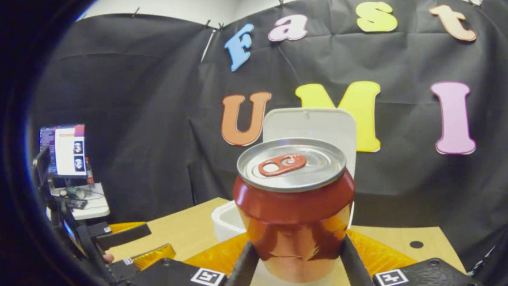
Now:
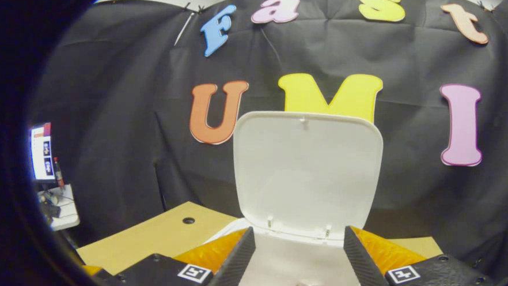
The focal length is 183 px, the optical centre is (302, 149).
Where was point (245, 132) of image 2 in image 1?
[269, 123]
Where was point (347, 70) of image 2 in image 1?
[350, 78]
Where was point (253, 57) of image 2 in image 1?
[273, 71]
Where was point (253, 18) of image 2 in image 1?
[270, 36]
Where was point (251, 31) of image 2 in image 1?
[270, 48]
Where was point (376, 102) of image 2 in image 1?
[375, 104]
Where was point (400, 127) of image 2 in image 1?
[397, 123]
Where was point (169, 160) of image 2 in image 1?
[202, 161]
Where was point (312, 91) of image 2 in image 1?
[323, 98]
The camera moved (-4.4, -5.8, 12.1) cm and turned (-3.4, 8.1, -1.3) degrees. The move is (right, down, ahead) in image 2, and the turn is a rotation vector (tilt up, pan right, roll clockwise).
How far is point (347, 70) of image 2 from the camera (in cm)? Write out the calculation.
Same point in image 1: (350, 78)
Lens distortion: too large to triangulate
Depth ≈ 54.7 cm
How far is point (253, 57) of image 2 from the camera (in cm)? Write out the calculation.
Same point in image 1: (273, 71)
Lens distortion: too large to triangulate
Depth ≈ 64.8 cm
